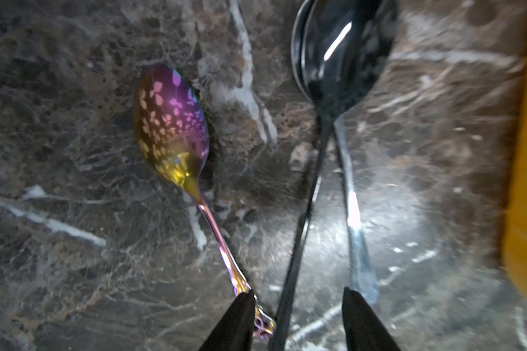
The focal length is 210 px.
The TCP must translate sideways to align with the silver spoon at (x=353, y=218), by 0.04 m to the right.
The TCP must translate sideways to align with the rainbow-tinted spoon at (x=170, y=127), by 0.06 m to the left.
The TCP must translate sideways to align with the black spoon at (x=339, y=65), by 0.02 m to the right.
Ignoring sideways offset, the black spoon at (x=339, y=65) is ahead of the fingertips along the gripper's pointing direction by 0.04 m.
In the wrist view, the vertical jog that puts the tool tip in line with the silver spoon at (x=353, y=218) is 0.01 m up.
The gripper's remaining advance to be level with the rainbow-tinted spoon at (x=170, y=127) is 0.04 m.
From the wrist cam's viewpoint, getting the tool on the black spoon at (x=339, y=65) means going up.
